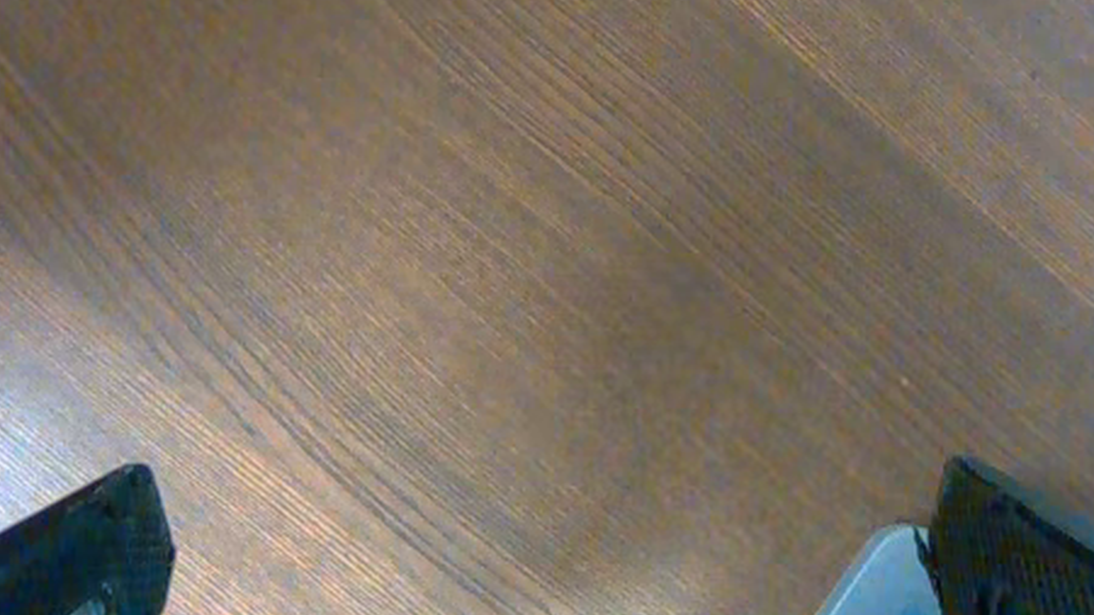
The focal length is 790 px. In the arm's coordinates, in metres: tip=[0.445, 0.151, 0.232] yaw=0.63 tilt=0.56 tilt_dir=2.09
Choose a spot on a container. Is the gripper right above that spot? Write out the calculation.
Container: pixel (873, 601)
Going straight down, the gripper lands at: (513, 359)
Gap right in the image: about 0.153 m
Gap up in the image: about -0.101 m
Image right, in the arm's axes = (cos(yaw), sin(yaw)) = (cos(0.63), sin(0.63)) = (0.808, 0.589)
Image up, in the arm's axes = (-sin(yaw), cos(yaw)) = (-0.589, 0.808)
Move = gap right * image right + gap up * image up = 0.153 * (0.808, 0.589) + (-0.101) * (-0.589, 0.808) = (0.183, 0.009) m
Target = tip + move = (0.445, 0.151) + (0.183, 0.009) = (0.628, 0.160) m
Distance to move = sqrt(0.183^2 + 0.009^2) = 0.183 m
Lined up (within 0.02 m)? 0.183 >= 0.02, so no
